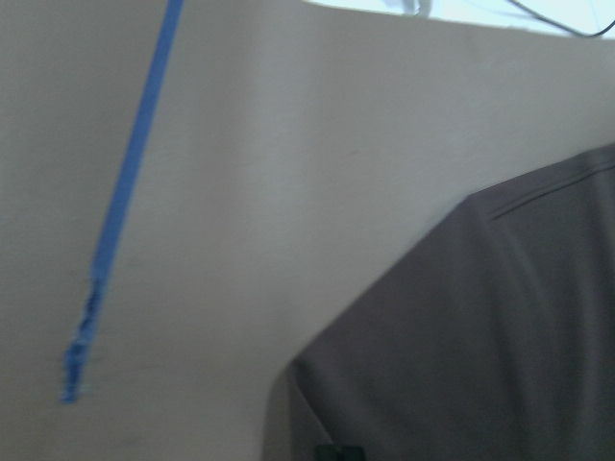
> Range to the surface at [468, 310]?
The depth is 0.234 m.
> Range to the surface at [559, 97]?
The depth is 0.306 m.
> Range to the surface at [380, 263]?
The depth is 0.240 m.
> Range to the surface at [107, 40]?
The depth is 0.284 m.
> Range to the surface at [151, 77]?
The depth is 0.275 m.
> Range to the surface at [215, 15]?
The depth is 0.303 m.
